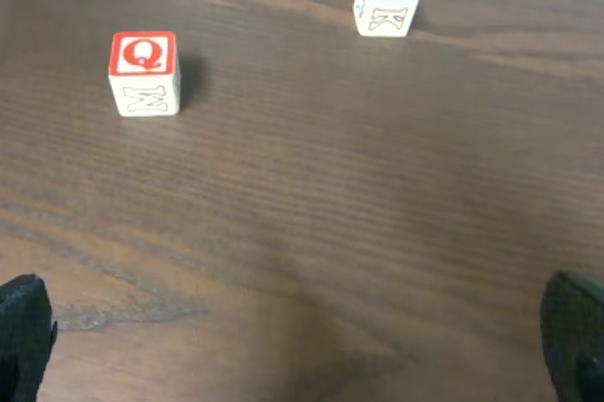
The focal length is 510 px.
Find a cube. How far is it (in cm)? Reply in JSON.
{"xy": [143, 75], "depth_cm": 23.4}
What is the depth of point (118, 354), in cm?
19.0
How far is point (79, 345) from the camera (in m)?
0.191
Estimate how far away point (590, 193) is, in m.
0.251
